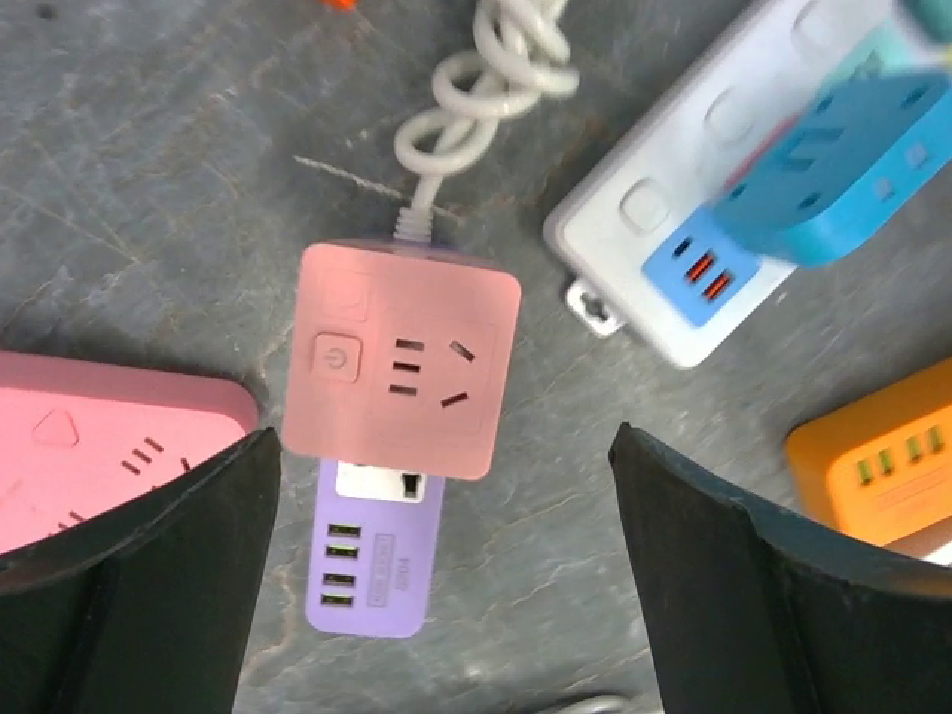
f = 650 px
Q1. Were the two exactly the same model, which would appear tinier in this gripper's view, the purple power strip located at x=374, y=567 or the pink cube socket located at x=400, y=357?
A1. the purple power strip

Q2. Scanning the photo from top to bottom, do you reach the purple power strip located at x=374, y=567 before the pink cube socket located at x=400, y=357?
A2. no

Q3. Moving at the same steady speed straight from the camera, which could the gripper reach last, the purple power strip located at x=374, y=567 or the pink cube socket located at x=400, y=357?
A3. the purple power strip

